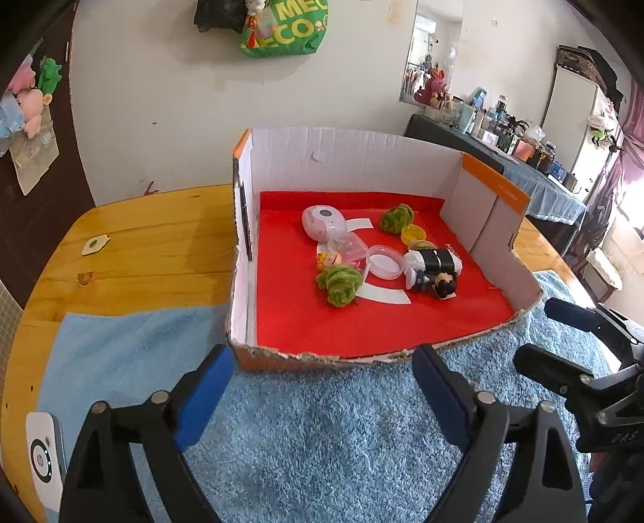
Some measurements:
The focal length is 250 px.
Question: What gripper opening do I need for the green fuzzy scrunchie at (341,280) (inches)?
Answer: 1.2 in.

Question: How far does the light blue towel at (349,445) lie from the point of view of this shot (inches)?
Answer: 5.2 in.

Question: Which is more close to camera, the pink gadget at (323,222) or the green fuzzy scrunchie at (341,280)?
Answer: The green fuzzy scrunchie.

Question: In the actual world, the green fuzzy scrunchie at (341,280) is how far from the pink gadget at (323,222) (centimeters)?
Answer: 8.3 cm.

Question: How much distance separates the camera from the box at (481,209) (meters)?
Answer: 0.253 m.

